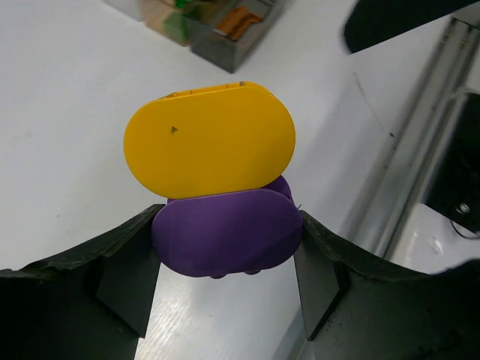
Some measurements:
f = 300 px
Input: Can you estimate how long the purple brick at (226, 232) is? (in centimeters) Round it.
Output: About 6 centimeters, I think.
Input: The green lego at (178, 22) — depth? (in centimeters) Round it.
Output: Roughly 38 centimeters.
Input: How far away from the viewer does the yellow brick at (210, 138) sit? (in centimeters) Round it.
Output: Looks like 11 centimeters.
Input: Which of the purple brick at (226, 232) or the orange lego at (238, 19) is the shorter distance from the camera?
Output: The purple brick is nearer.
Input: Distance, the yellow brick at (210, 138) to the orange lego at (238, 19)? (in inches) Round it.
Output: Best guess: 15 inches.
